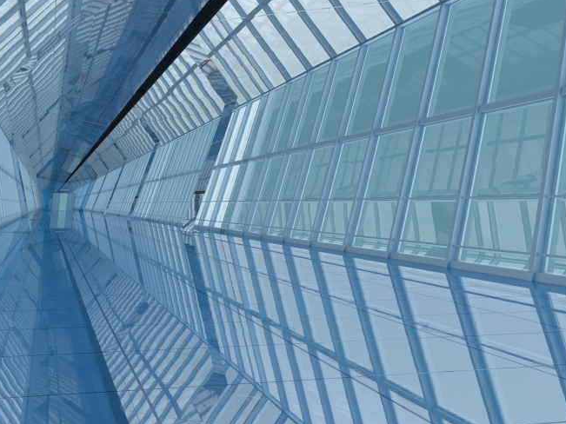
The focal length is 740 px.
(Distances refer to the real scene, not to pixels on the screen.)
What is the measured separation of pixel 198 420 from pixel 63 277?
627 centimetres

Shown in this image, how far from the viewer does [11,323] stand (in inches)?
226

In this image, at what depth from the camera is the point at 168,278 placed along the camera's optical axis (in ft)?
30.2

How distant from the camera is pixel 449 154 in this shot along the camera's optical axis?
3743 cm

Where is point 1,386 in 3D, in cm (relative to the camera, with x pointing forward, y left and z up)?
(386, 128, -74)

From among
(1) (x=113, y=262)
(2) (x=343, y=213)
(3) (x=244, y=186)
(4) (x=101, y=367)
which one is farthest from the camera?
(2) (x=343, y=213)

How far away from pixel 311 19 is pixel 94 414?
10.4m

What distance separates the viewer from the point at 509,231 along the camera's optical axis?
1556 inches

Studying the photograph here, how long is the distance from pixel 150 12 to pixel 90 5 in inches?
43.4

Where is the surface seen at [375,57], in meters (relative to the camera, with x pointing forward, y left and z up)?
(38.16, -4.81, 7.66)

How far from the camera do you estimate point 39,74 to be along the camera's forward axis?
19.7 metres

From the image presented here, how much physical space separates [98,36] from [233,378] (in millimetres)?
11086

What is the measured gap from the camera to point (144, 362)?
442 centimetres

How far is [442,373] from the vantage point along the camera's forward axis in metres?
4.22

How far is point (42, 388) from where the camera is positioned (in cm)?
382

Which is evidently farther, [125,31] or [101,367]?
[125,31]

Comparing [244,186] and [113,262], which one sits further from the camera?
[244,186]

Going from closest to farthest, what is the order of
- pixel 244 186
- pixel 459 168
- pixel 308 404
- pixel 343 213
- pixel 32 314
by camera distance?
pixel 308 404, pixel 32 314, pixel 244 186, pixel 343 213, pixel 459 168

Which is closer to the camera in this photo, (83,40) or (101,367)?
(101,367)

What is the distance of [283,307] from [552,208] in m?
4.20

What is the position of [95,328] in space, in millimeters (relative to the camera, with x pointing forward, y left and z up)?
(5536, 1258, -724)

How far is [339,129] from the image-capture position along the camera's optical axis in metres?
17.1

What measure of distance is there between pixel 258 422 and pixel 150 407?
49 cm
